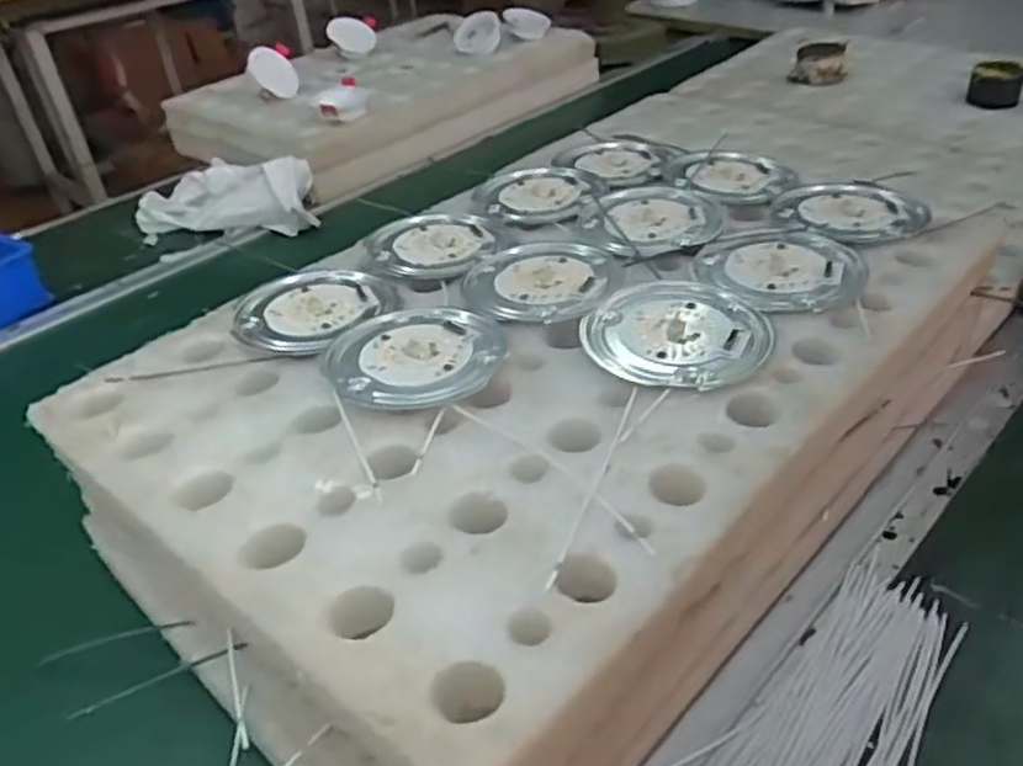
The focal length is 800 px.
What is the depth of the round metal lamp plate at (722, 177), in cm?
65.0
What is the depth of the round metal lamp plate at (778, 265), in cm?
51.6
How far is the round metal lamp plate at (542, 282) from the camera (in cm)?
53.1
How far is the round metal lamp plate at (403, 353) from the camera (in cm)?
46.2
